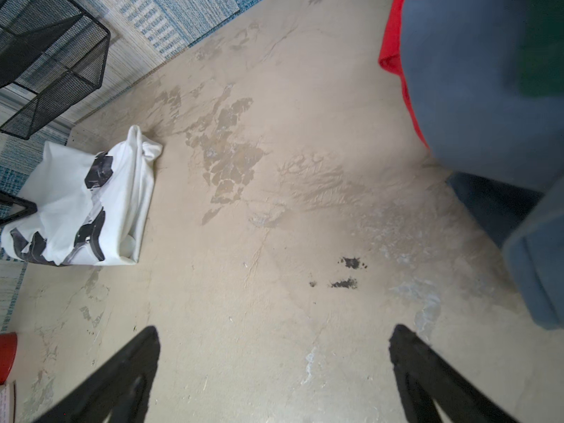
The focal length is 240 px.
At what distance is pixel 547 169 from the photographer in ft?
0.322

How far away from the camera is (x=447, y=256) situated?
0.176 m

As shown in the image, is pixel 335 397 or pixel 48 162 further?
pixel 48 162

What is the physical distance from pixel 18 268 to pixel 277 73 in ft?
2.535

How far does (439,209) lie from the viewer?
186mm

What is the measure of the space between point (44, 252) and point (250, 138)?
1.295ft

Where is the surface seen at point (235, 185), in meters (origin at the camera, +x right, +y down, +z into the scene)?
(-0.058, -0.030, 0.292)

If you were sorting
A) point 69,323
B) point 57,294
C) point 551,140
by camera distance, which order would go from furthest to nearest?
1. point 57,294
2. point 69,323
3. point 551,140

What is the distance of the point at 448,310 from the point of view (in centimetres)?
16.7

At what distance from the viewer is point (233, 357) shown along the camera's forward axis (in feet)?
0.756

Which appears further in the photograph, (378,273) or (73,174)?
(73,174)

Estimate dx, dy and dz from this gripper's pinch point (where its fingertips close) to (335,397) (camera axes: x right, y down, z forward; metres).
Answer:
(0.045, 0.083, 0.089)

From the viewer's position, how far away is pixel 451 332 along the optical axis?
163mm

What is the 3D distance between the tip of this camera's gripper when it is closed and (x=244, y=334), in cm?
15.5

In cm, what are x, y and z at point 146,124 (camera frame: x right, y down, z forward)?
(-26.0, -15.5, 44.4)

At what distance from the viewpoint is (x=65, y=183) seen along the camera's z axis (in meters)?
0.426

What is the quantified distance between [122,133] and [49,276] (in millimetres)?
311

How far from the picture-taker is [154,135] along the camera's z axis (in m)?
0.418

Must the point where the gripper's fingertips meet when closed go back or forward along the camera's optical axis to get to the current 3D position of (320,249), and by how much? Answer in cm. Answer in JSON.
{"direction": "forward", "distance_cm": 12.6}

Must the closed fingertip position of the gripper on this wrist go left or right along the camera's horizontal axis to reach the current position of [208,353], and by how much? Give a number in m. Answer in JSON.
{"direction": "left", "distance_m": 0.072}

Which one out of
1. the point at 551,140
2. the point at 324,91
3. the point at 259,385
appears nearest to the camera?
the point at 551,140

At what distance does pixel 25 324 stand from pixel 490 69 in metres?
0.755

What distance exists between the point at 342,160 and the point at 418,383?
0.184m

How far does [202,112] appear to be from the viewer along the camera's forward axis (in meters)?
0.366

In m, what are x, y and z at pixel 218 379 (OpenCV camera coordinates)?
(-0.063, 0.154, 0.232)

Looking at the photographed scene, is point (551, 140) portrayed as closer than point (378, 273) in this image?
Yes

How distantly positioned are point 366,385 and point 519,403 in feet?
0.275
